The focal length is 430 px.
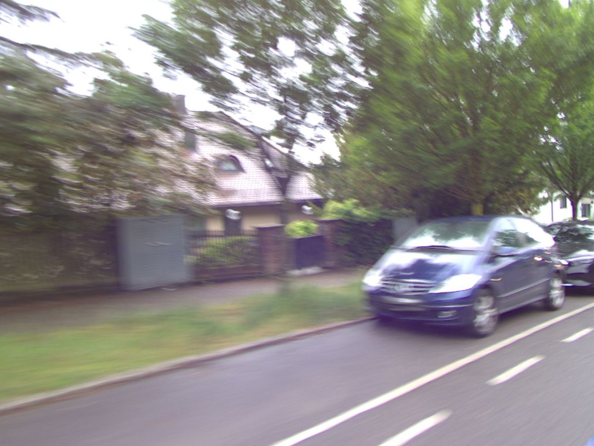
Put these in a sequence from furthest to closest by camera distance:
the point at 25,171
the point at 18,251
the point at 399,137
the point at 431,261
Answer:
the point at 399,137, the point at 25,171, the point at 18,251, the point at 431,261

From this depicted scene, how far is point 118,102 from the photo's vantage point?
5832 millimetres

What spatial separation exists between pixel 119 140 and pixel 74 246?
7.23 feet

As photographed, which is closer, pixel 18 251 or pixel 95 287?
pixel 18 251

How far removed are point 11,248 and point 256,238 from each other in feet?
17.8

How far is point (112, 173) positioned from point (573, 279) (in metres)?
9.45

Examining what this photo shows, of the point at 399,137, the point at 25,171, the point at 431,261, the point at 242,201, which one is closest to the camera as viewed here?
the point at 431,261

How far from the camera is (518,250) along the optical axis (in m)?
6.51

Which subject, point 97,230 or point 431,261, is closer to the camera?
point 431,261

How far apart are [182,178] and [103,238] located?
326 centimetres

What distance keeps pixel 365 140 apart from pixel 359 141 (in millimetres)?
425

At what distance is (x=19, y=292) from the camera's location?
7.51 m

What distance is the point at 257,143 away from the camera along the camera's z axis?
718cm

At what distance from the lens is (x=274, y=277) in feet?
36.2

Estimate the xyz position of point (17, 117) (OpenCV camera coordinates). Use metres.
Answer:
(-4.59, -1.66, 6.74)

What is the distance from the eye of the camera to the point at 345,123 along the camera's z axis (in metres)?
8.76

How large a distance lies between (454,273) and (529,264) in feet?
5.21

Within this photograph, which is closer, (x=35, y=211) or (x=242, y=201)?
(x=35, y=211)

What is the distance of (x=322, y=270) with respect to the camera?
12403 millimetres

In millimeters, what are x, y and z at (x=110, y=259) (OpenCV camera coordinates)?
(-3939, 754, 8885)

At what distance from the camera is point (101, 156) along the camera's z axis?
26.7 ft

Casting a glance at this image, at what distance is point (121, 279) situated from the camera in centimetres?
876

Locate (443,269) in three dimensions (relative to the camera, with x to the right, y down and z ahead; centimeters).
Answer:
(195, 60, 586)
